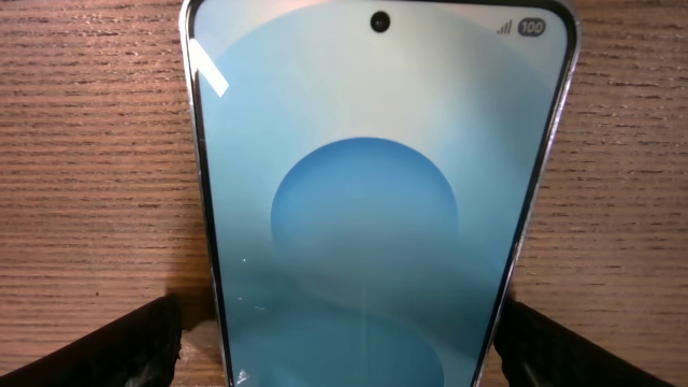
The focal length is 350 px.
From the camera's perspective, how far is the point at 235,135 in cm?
6.9

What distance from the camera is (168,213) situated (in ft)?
0.283

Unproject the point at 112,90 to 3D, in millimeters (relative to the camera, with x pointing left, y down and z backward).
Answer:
(51, -23, -76)

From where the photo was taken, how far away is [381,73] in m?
0.064

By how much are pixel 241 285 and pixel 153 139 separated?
3.9cm

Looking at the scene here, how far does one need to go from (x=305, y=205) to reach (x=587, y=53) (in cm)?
6.7

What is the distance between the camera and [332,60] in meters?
0.064

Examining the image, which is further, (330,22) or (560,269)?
(560,269)

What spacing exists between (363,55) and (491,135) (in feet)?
0.097

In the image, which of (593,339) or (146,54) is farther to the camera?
(593,339)

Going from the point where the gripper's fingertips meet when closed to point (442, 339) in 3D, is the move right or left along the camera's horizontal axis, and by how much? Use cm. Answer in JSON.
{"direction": "right", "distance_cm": 2.6}

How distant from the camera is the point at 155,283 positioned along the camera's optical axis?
9.4 cm

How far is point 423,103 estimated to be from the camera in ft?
0.217

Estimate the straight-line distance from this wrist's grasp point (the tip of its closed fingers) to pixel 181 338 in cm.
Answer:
4.7

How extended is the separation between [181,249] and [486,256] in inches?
2.98

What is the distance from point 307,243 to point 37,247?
0.241ft

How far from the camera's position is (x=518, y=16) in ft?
0.201

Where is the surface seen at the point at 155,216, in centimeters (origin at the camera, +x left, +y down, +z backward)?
(4.7, 0.6, -8.7)

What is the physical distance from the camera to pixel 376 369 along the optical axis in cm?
9.4

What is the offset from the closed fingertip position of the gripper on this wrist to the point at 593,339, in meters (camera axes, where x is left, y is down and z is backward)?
(-0.075, 0.009, -0.007)

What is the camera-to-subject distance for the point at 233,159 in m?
0.070

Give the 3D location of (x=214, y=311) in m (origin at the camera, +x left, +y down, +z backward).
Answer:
(0.037, 0.033, -0.098)

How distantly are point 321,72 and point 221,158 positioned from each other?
26mm
